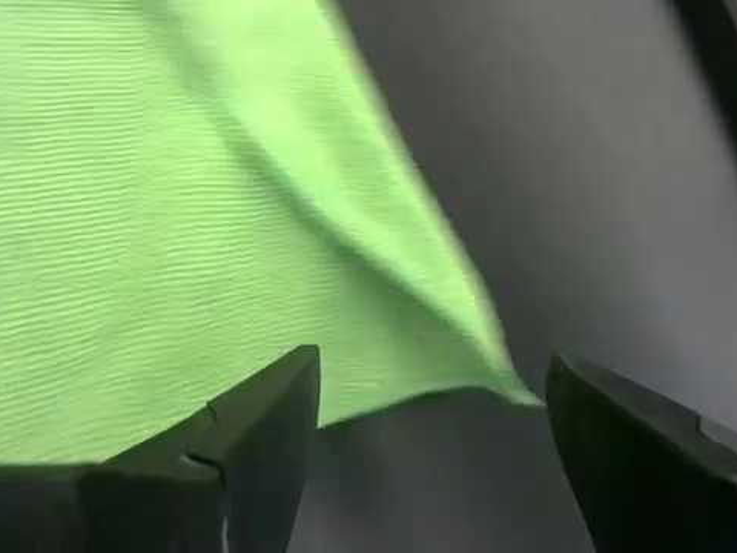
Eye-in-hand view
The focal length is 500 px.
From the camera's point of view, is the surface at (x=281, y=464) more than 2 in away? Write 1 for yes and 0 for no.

1

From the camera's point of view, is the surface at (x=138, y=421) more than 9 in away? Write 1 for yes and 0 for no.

0

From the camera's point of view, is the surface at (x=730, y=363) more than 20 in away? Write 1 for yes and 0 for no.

0

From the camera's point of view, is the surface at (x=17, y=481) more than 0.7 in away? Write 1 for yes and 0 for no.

1

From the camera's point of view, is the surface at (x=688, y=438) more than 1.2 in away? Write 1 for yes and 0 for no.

1

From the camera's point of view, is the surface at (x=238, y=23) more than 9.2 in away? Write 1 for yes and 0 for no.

0

